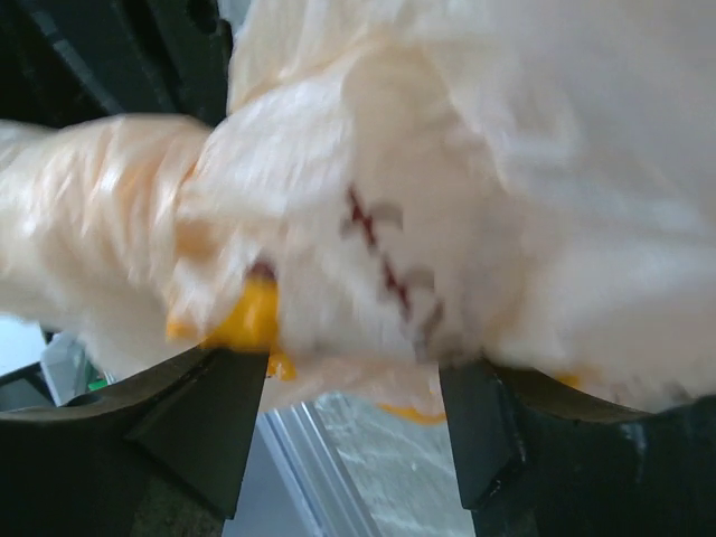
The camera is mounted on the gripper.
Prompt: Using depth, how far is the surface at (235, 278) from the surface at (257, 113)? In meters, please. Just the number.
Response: 0.036

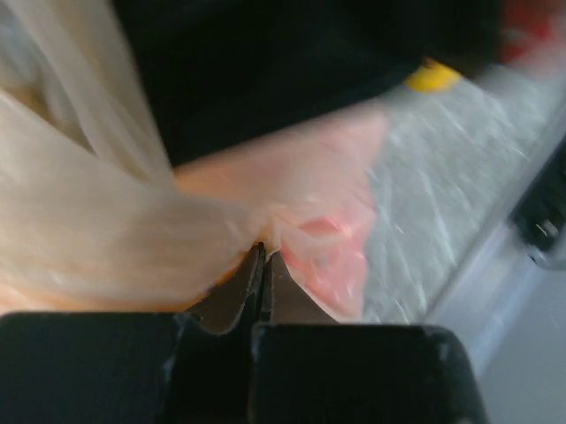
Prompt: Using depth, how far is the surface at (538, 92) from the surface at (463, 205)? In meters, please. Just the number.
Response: 0.154

